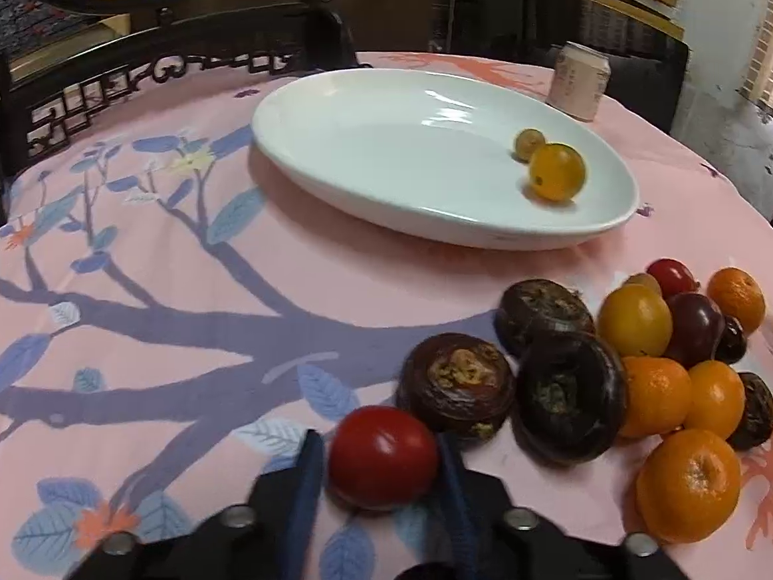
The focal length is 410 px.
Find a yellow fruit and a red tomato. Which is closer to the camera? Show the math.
Yellow fruit: at (557, 171), depth ~ 21.7 cm
Red tomato: at (383, 457), depth ~ 10.3 cm
Compare the depths: 10.3 < 21.7
Closer: red tomato
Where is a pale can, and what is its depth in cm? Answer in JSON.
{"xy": [581, 90], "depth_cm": 36.2}
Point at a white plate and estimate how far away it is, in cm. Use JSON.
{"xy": [378, 135], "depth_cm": 26.9}
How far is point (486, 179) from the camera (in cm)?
24.2
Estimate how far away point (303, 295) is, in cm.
17.0
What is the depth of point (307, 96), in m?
0.265
